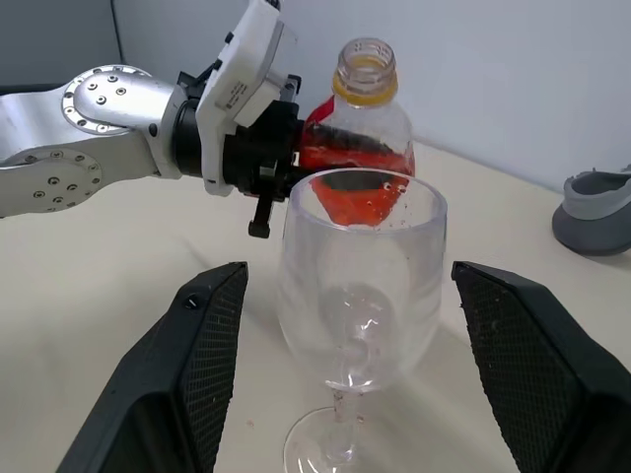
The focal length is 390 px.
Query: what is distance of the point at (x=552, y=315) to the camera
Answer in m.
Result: 0.071
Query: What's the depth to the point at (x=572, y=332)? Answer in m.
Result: 0.067
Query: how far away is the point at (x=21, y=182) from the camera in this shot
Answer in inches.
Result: 8.7
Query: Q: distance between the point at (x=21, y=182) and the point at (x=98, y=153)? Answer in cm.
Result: 4.4
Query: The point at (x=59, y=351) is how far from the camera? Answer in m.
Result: 0.294
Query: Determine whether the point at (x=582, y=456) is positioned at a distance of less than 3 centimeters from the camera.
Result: No
